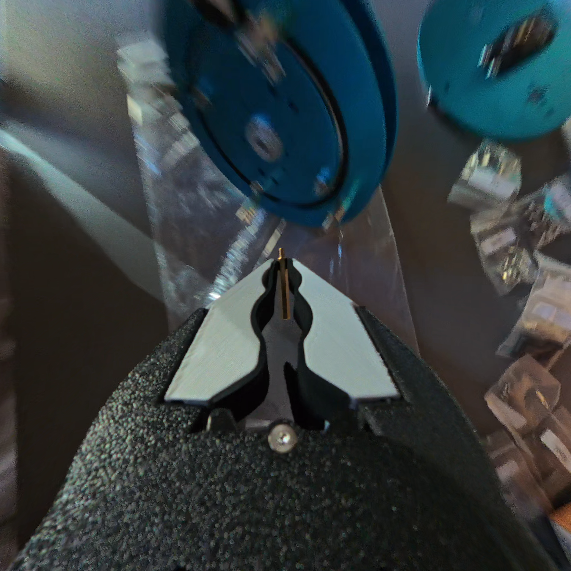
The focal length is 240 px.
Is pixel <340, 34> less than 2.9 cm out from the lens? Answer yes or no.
no
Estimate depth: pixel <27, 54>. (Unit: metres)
0.186 m
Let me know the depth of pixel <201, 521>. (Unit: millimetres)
41 mm
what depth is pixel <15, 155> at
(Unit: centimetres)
18.1 cm
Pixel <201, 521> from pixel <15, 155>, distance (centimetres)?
27.3 cm
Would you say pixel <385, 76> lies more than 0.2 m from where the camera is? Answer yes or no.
no
